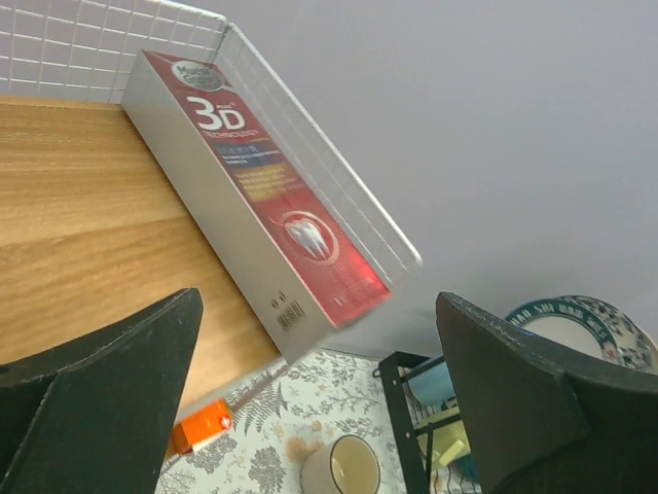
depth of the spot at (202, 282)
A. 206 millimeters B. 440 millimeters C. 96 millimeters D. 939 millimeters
A
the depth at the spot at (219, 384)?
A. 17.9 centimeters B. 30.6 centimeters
A
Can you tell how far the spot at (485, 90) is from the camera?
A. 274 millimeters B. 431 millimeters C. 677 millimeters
B
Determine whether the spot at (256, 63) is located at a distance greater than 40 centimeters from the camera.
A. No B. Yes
A
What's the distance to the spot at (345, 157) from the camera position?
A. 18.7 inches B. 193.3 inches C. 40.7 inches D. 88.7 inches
A
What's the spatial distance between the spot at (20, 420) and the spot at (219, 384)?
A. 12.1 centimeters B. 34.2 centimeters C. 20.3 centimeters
A
